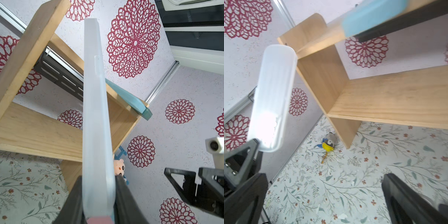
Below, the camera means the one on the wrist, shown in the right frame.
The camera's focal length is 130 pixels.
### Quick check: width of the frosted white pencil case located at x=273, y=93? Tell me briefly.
About 8.5 cm, judging by the image.

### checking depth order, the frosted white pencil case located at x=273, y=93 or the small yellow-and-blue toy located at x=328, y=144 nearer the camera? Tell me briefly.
The frosted white pencil case is in front.

